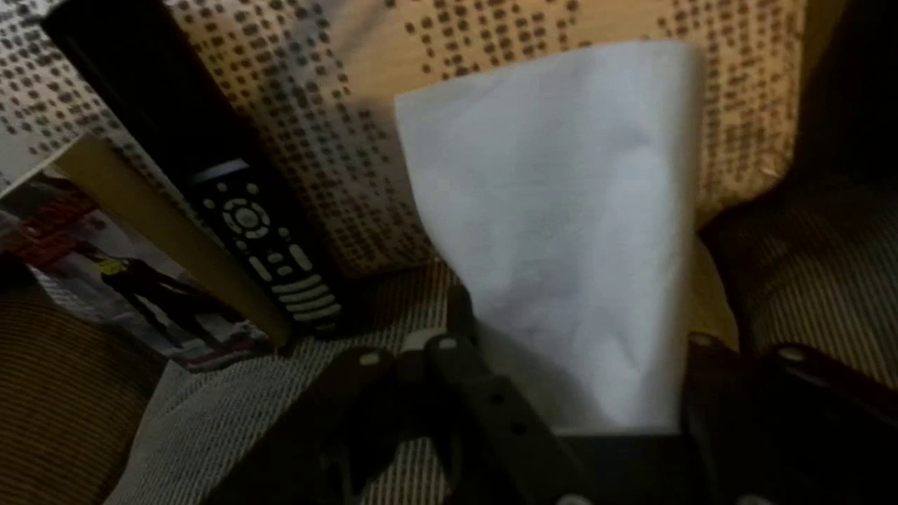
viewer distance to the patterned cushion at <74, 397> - 43.2 cm
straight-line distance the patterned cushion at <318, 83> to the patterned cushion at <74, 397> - 36.4 cm
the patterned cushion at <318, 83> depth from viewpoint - 26.6 cm
